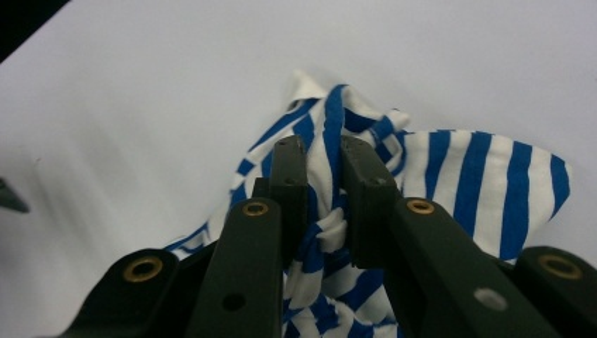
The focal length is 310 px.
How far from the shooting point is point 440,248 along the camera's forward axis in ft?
0.202

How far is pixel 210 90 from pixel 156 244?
124 mm

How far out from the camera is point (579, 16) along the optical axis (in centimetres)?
18.6

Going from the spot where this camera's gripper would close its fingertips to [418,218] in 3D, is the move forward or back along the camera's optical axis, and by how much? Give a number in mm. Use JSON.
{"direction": "back", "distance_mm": 42}

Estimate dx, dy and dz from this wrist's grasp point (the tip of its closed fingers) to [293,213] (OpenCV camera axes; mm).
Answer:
(-10, 6, -29)

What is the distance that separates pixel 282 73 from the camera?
23.1 cm

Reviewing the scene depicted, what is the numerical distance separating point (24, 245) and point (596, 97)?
412 mm

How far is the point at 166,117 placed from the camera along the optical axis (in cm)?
25.1

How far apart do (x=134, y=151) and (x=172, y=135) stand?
36 millimetres

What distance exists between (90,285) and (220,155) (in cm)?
13.4

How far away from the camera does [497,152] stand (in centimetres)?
12.7

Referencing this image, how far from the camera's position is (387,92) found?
0.203 metres

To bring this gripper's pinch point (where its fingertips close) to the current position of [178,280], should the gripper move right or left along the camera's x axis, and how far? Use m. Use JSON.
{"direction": "left", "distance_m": 0.032}

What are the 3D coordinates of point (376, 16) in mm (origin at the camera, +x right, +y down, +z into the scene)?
(58, -113, 225)

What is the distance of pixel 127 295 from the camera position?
53mm

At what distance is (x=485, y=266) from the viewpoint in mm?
57

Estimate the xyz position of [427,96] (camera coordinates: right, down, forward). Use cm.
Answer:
(8.3, -4.6, 19.6)

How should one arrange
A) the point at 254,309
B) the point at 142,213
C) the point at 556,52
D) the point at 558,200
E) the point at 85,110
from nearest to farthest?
the point at 254,309
the point at 558,200
the point at 556,52
the point at 142,213
the point at 85,110

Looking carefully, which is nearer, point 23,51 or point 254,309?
point 254,309

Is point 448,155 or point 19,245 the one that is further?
point 19,245

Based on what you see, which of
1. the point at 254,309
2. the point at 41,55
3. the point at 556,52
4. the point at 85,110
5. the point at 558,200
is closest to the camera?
the point at 254,309

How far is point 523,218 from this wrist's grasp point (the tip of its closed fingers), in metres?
0.079

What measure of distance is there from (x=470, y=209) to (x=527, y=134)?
82 mm

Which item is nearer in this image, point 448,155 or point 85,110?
point 448,155

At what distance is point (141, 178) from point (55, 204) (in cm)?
8.5

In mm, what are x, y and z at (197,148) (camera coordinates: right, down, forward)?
(-76, -15, 233)

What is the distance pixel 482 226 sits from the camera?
125 millimetres
